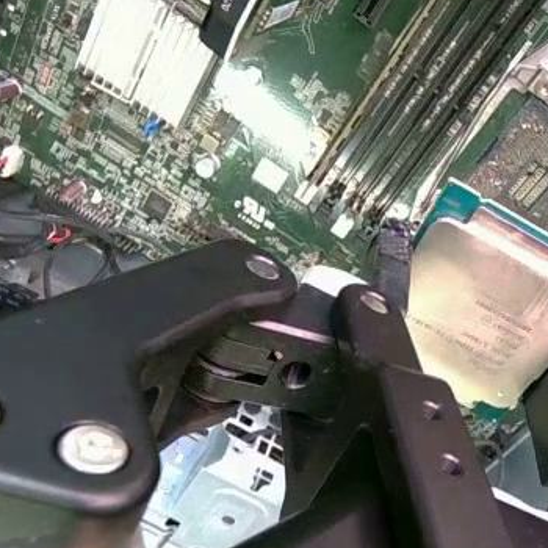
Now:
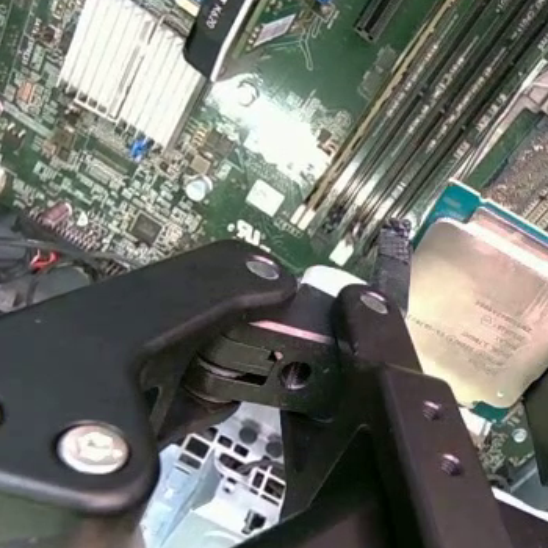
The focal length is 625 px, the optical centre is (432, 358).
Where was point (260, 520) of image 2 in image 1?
[268, 477]
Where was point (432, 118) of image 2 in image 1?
[427, 98]
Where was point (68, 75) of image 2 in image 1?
[85, 59]
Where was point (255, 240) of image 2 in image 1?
[261, 216]
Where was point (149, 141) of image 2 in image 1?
[161, 121]
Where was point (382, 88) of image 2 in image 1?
[380, 70]
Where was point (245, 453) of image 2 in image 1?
[249, 422]
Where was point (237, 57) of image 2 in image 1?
[249, 37]
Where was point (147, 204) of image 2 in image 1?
[158, 182]
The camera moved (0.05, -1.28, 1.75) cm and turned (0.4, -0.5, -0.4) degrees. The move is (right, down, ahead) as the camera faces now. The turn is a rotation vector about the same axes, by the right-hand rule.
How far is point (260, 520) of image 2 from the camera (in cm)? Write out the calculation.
Same point in image 1: (268, 477)
Lens distortion: small
Corrected for the turn = (268, 477) rotated by (-0.4, 0.5, 0.4) degrees = (273, 480)
Disparity in y = 480 - 520 = -40 px
Pixels from centre = 480 - 358 = 122 px
Depth = (focal length · move down - pixels from centre · move ahead) / disparity = (625 · (-1.28) - 122 · 1.75) / (-40) = (-800 - 213.5) / (-40) = -1013.5 / (-40) = 25.3 cm
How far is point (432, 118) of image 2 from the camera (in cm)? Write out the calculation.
Same point in image 1: (427, 98)
Lens distortion: small
Corrected for the turn = (427, 98) rotated by (-0.4, 0.5, 0.4) degrees = (434, 103)
Disparity in y = 103 - 118 = -15 px
Pixels from centre = 103 - 358 = -255 px
Depth = (focal length · move down - pixels from centre · move ahead) / disparity = (625 · (-1.28) - (-255) · 1.75) / (-15) = (-800 - (-446.25)) / (-15) = -353.75 / (-15) = 23.6 cm
